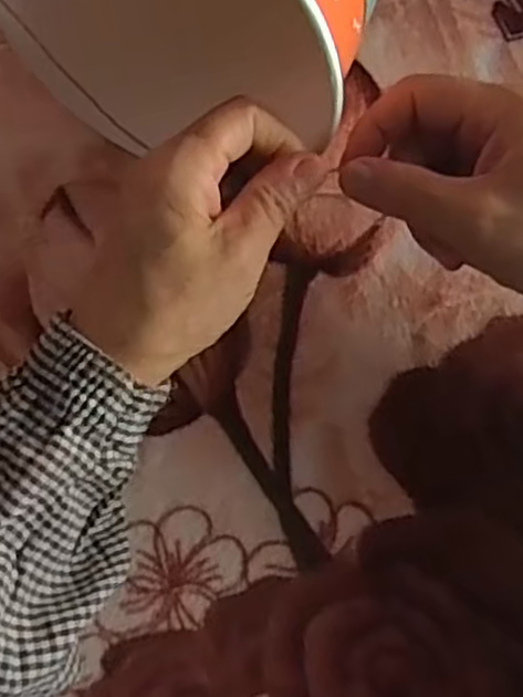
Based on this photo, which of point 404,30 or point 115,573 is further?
point 404,30

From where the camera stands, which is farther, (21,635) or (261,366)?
(261,366)

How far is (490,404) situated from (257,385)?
10.4 centimetres

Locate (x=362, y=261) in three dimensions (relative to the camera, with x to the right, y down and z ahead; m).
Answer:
(0.048, -0.042, 0.368)

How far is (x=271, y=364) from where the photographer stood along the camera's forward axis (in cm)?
35.3

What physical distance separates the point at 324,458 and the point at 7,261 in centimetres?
17.4

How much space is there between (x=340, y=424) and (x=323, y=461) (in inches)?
0.71

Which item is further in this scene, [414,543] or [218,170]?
[414,543]

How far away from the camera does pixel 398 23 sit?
40.3 centimetres

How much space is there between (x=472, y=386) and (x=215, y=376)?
0.115 metres

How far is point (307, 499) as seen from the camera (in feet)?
1.112

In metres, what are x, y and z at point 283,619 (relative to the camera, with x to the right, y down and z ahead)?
(0.009, 0.109, 0.326)

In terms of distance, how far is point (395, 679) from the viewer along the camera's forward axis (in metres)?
0.324

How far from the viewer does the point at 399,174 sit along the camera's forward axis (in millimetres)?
286

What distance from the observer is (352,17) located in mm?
285

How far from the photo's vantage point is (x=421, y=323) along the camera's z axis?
1.187 feet

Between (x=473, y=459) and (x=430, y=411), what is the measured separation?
0.089ft

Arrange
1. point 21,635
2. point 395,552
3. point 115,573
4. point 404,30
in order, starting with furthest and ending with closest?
point 404,30 > point 395,552 > point 115,573 > point 21,635

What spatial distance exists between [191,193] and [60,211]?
0.413 ft

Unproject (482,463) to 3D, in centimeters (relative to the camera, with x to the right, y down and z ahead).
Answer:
(9.6, 4.9, 34.5)

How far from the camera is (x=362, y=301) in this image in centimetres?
36.3

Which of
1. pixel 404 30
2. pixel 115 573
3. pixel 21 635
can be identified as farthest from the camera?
pixel 404 30

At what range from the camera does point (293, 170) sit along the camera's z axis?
28.9cm
